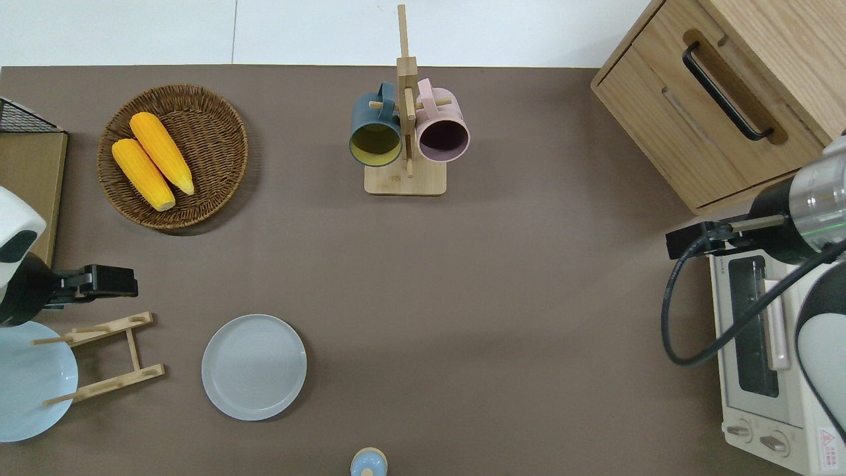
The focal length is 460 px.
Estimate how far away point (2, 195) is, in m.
0.38
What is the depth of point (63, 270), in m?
0.47
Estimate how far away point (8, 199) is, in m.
0.38
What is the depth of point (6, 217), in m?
0.37
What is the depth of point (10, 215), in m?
0.37
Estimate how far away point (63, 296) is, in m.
0.46
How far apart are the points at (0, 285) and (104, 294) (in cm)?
12.2
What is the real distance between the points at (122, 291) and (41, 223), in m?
0.13
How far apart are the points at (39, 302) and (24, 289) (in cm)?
2.3
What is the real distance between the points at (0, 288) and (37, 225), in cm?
5.9
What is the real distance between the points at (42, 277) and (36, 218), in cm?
8.1
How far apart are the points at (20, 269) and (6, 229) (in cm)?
6.0
